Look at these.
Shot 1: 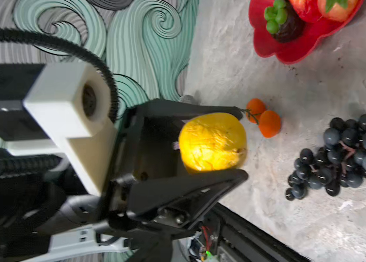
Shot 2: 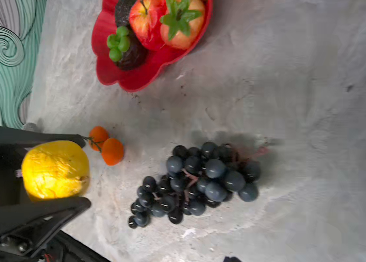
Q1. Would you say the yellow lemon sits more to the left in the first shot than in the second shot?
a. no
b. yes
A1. a. no

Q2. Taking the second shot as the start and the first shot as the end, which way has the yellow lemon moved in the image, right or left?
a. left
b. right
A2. b. right

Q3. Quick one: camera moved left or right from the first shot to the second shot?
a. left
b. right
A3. b. right

